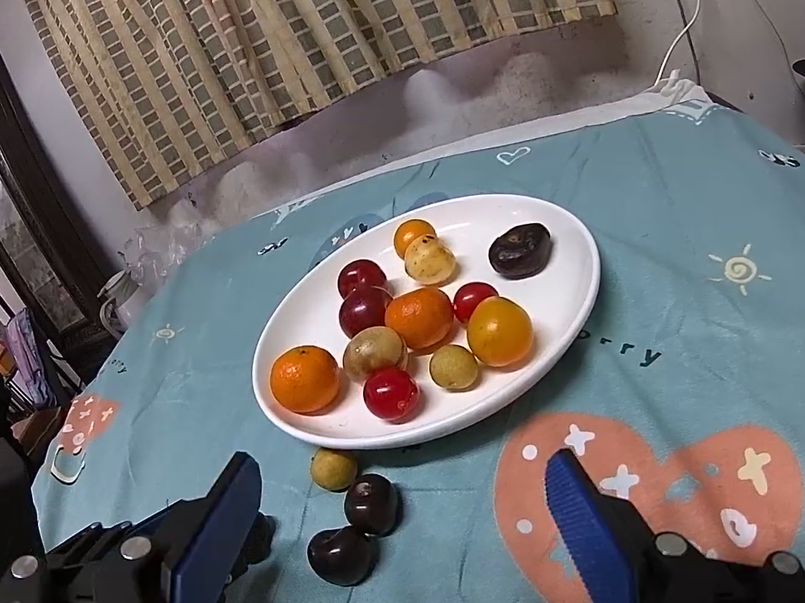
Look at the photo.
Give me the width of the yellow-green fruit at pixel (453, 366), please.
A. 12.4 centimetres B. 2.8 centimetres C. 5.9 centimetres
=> B. 2.8 centimetres
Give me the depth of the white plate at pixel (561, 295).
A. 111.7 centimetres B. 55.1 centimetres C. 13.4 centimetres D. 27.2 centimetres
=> D. 27.2 centimetres
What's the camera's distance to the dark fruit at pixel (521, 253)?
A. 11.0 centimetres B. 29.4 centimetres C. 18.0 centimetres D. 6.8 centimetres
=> B. 29.4 centimetres
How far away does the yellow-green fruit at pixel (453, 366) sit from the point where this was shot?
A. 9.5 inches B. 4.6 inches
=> A. 9.5 inches
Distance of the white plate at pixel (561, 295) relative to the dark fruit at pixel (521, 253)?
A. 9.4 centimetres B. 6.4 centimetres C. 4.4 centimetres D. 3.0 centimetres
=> C. 4.4 centimetres
